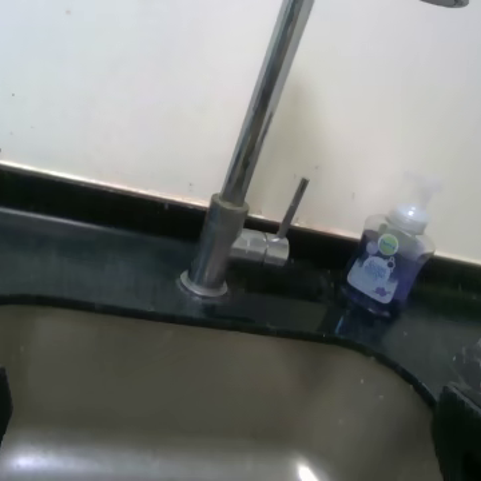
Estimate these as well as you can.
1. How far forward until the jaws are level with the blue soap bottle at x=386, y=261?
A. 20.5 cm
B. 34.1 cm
B
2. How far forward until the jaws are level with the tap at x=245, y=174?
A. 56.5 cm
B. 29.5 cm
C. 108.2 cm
B
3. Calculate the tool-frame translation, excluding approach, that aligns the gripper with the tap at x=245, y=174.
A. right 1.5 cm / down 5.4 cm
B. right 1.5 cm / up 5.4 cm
A
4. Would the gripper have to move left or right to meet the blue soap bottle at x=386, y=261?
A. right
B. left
A
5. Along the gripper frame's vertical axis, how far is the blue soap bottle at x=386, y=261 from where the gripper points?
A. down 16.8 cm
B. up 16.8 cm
A
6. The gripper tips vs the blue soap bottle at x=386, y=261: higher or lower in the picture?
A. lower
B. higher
A
